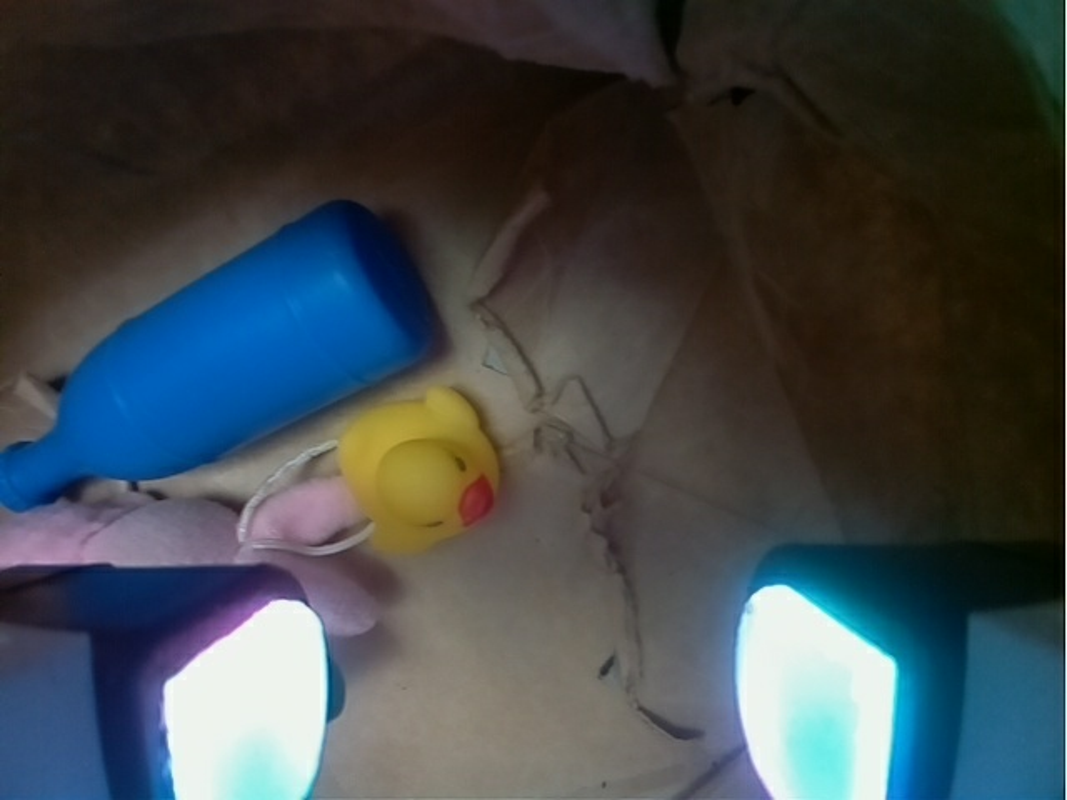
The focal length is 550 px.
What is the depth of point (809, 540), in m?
0.122
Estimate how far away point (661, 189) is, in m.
0.112
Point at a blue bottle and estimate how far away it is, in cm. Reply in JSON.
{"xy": [234, 390], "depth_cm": 10.1}
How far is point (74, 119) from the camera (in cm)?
10.3
